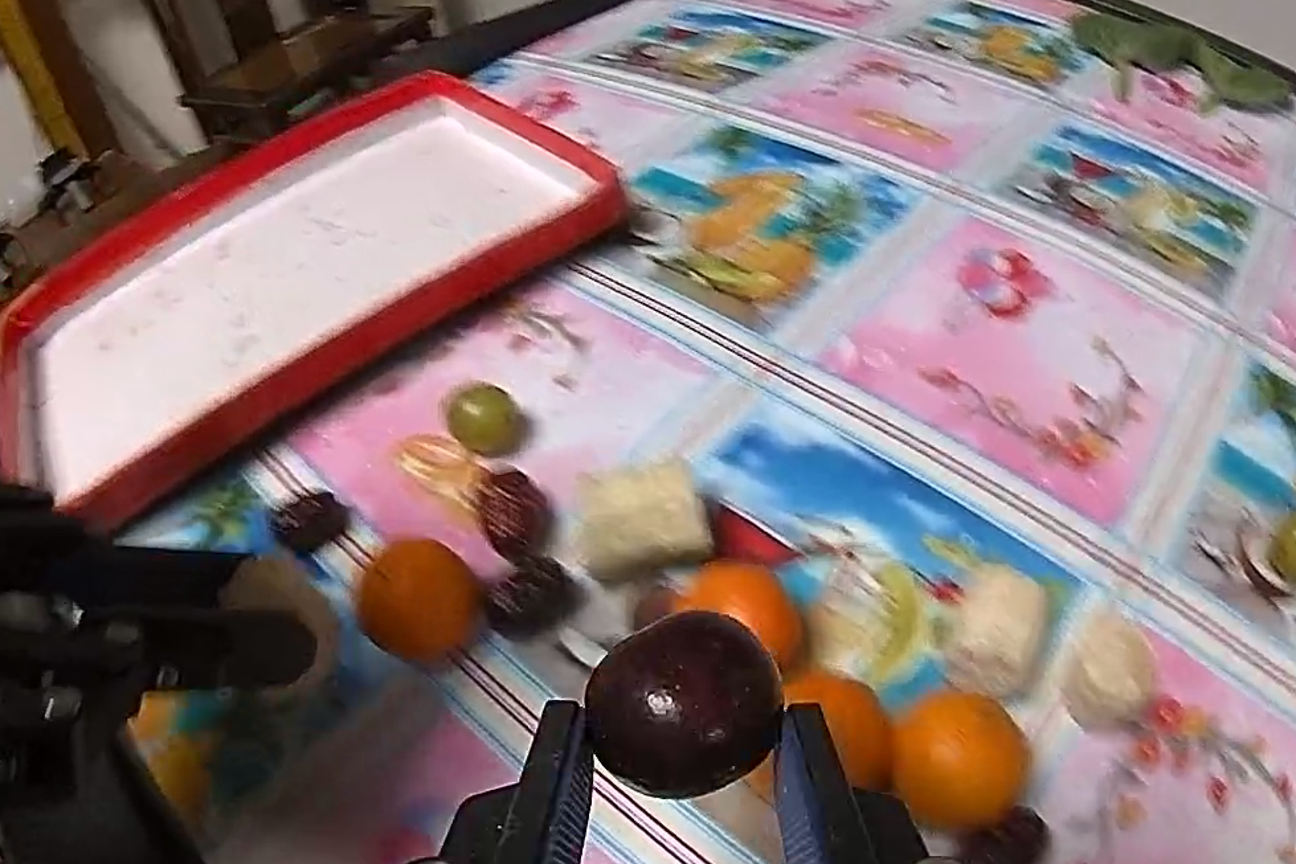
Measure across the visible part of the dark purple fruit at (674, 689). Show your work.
Real size ≈ 2.7 cm
Endpoints: (644, 628), (724, 788)
Size in the image = √((724 − 644)² + (788 − 628)²) = 179 px
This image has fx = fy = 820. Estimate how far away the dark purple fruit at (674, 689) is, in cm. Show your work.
Depth = focal length × real size ÷ size in the image = 820 × 2.7 ÷ 179 = 12.4 cm
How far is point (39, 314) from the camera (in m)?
0.343
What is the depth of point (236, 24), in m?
1.332
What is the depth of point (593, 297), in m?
0.327
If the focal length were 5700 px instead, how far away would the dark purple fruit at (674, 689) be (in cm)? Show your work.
Depth = focal length × real size ÷ size in the image = 5700 × 2.7 ÷ 179 = 86.0 cm
